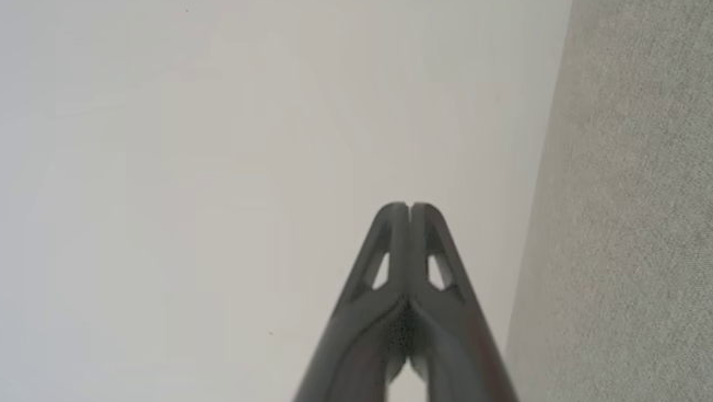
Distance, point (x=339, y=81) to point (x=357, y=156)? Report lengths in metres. About 0.10m
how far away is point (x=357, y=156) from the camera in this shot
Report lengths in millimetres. About 662mm
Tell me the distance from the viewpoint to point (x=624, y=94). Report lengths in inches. About 10in
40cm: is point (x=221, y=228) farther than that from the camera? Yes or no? Yes
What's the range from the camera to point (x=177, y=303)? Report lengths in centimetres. About 78cm
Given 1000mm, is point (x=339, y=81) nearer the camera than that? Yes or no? Yes
